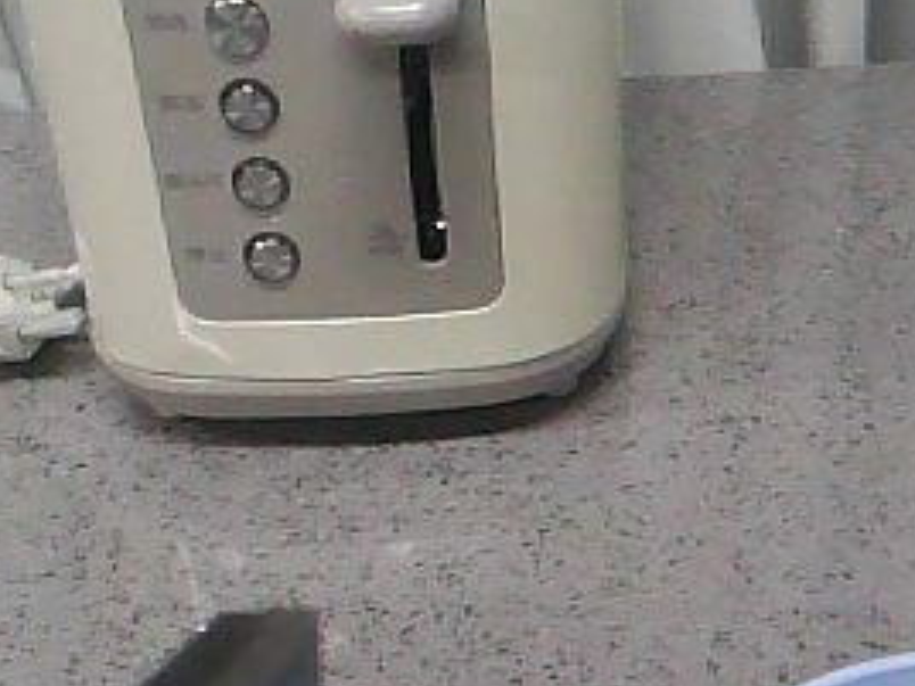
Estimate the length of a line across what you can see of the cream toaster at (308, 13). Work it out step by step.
Real size ≈ 14.2 cm
Edge pixels: (25, 21), (616, 5)
Apparent size = √((616 − 25)² + (21 − 5)²) = 591 px
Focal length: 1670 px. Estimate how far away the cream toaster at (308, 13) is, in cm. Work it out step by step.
Depth = focal length × real size / apparent size = 1670 × 14.2 / 591 = 40.1 cm
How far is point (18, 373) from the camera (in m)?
0.50
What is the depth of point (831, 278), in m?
0.53
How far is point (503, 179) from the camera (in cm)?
41.9
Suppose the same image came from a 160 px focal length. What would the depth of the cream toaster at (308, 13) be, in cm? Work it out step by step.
Depth = focal length × real size / apparent size = 160 × 14.2 / 591 = 3.8 cm
